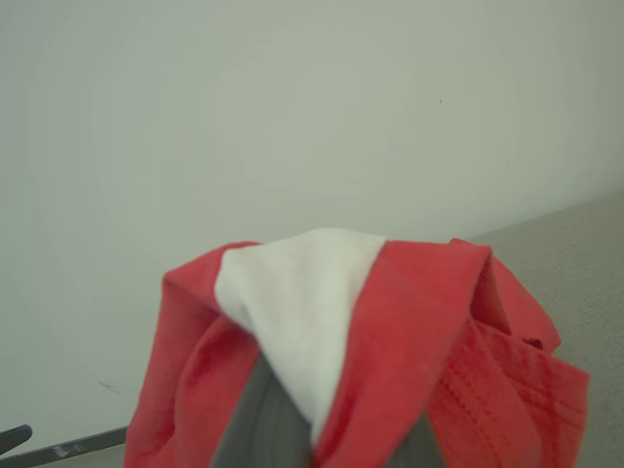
viewer distance to the spot at pixel x=136, y=80:
492 millimetres.
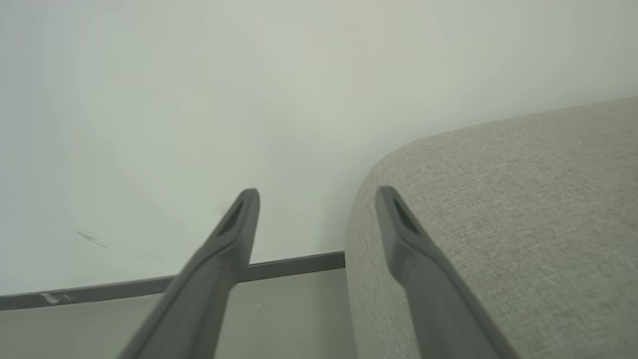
viewer distance to the spot at pixel x=480, y=215:
182 millimetres.
